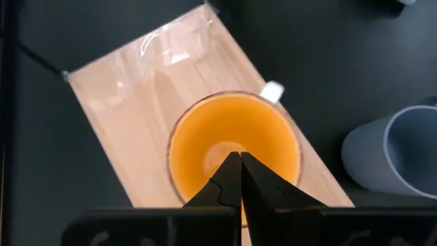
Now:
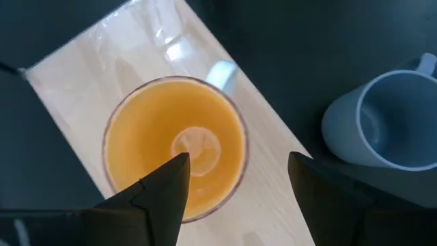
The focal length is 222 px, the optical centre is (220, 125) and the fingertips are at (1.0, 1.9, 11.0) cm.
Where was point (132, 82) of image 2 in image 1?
[171, 96]
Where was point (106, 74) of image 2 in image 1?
[146, 86]
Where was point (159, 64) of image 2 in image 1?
[196, 81]
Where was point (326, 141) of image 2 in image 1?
[346, 167]
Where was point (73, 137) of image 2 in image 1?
[107, 142]
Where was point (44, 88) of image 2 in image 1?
[84, 93]
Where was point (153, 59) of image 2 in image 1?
[191, 75]
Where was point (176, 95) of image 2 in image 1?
[229, 109]
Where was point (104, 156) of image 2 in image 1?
[168, 158]
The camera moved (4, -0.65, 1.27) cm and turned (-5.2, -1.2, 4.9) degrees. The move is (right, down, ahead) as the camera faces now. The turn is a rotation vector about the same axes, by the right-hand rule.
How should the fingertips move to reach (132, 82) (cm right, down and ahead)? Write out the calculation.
In image 1: (171, 96)
Lens distortion: small
Corrected for the turn = (171, 96) rotated by (5.2, 1.2, -4.9) degrees = (172, 80)
Shift in x = 172 − 132 = 40 px
Pixels from centre = 172 − 220 = -48 px
Depth = (focal length × move right − pixels from centre × move ahead) ÷ shift = (222 × 4 − (-48) × 1.27) ÷ 40 = (888 − (-60.96)) ÷ 40 = 948.96 ÷ 40 = 23.7 cm
Right of the camera = (x − centre x) × depth ÷ focal length = (132 − 220) × 23.7 ÷ 222 = -9.4 cm
Down from the camera = (y − centre y) × depth ÷ focal length = (82 − 125) × 23.7 ÷ 222 = -4.6 cm
From the fingertips = (right, down, depth) − fingertips = (-9.4, -4.6, 23.7) − (1.0, 1.9, 11.0) = (-10.4, -6.5, 12.7) cm
If I closed now, would that point be between the fingertips? no
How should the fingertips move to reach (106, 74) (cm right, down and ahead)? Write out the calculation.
In image 1: (146, 86)
Lens distortion: small
Corrected for the turn = (146, 86) rotated by (5.2, 1.2, -4.9) degrees = (146, 72)
Shift in x = 146 − 106 = 40 px
Pixels from centre = 146 − 220 = -74 px
Depth = (focal length × move right − pixels from centre × move ahead) ÷ shift = (222 × 4 − (-74) × 1.27) ÷ 40 = (888 − (-93.98)) ÷ 40 = 981.98 ÷ 40 = 24.5 cm
Right of the camera = (x − centre x) × depth ÷ focal length = (106 − 220) × 24.5 ÷ 222 = -12.6 cm
Down from the camera = (y − centre y) × depth ÷ focal length = (74 − 125) × 24.5 ÷ 222 = -5.6 cm
From the fingertips = (right, down, depth) − fingertips = (-12.6, -5.6, 24.5) − (1.0, 1.9, 11.0) = (-13.6, -7.5, 13.5) cm
If I closed now, would that point be between the fingertips? no
